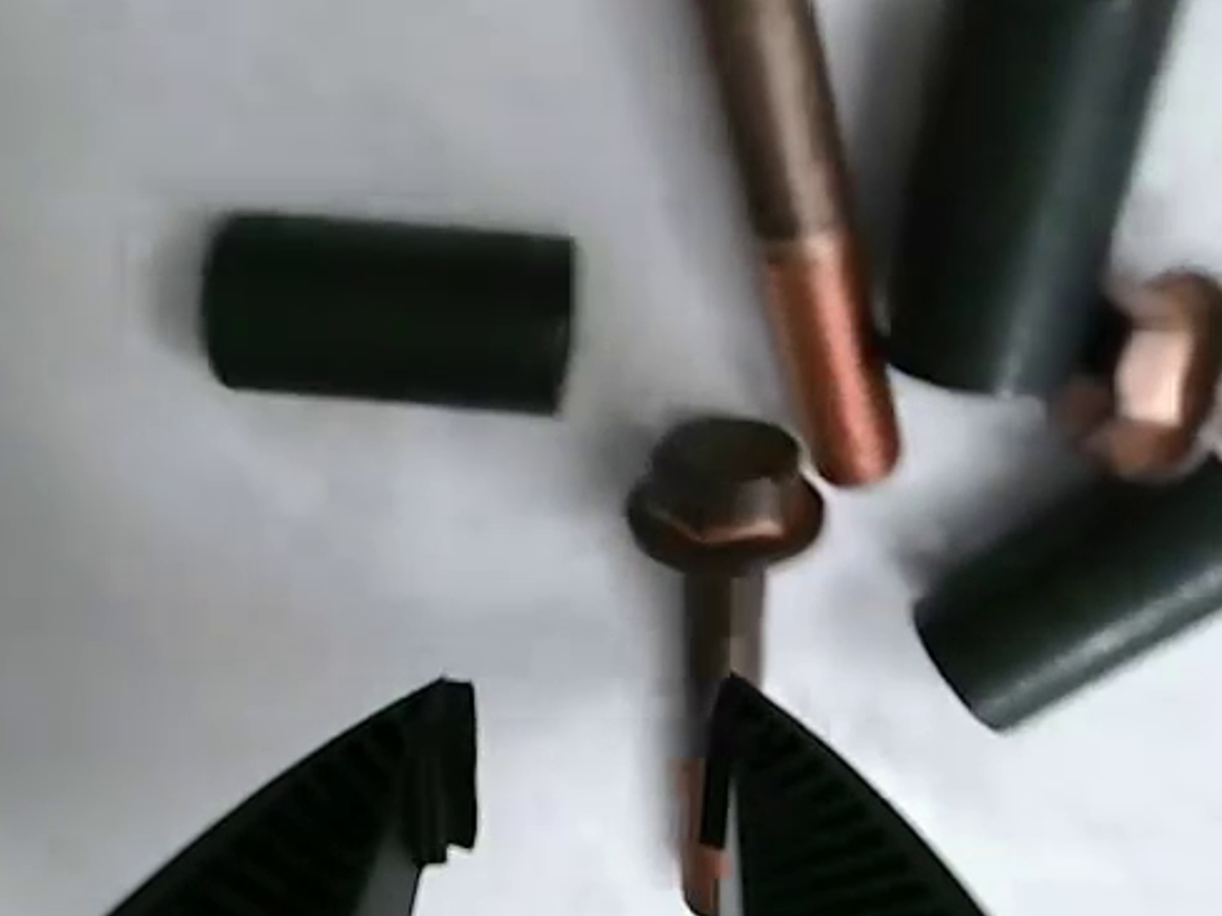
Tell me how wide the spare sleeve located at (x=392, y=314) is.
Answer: 1.8 cm
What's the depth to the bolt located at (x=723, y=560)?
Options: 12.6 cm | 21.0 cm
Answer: 12.6 cm
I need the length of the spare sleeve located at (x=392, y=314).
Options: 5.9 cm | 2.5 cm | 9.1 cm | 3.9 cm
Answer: 3.9 cm
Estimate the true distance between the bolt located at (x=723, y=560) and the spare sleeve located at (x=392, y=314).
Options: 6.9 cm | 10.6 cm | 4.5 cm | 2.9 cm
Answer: 4.5 cm
